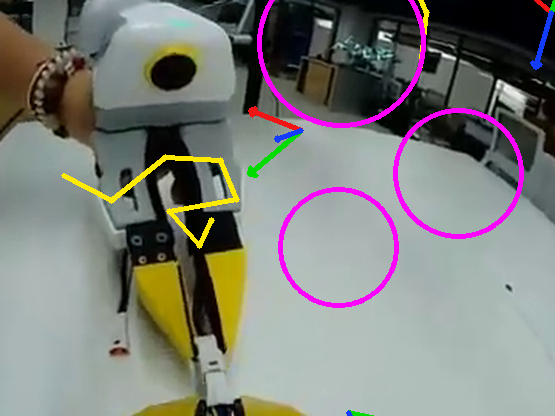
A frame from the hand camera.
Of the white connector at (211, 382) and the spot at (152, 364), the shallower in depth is the white connector at (211, 382).
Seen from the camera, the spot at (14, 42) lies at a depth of 18.1cm.
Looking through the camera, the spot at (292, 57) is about 564.9cm away.
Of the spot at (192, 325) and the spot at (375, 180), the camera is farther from the spot at (375, 180).
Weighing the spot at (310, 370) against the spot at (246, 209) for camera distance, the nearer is the spot at (310, 370).
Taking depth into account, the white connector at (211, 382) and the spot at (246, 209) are 19.6cm apart.
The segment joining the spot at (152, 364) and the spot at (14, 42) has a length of 27.3cm.
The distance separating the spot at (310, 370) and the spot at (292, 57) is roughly 619.9cm.
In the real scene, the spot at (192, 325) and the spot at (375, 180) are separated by 36.7cm, point to point.
